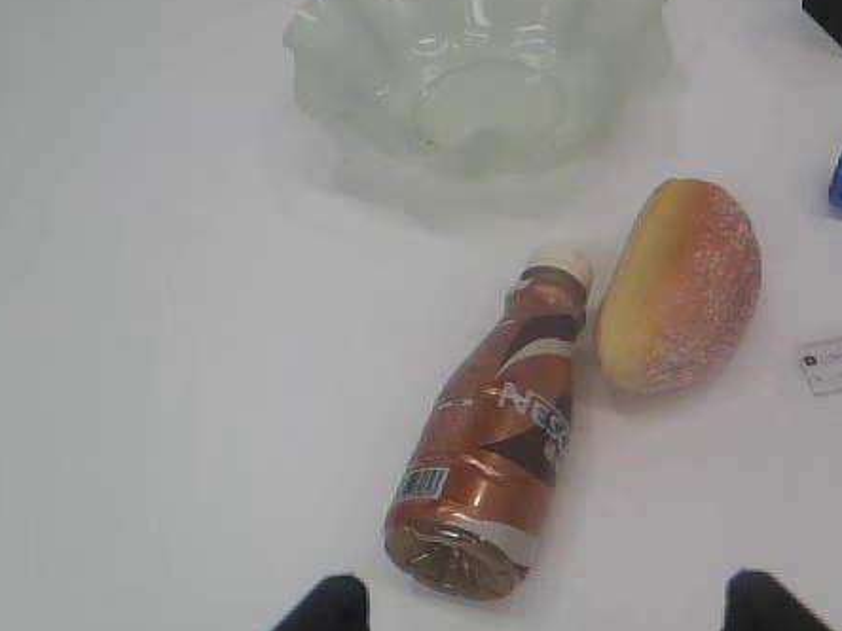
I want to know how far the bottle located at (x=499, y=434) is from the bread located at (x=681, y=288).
10 cm.

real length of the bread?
10 cm.

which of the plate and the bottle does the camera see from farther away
The plate.

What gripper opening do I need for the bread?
6 cm.

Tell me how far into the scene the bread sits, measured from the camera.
39 cm.

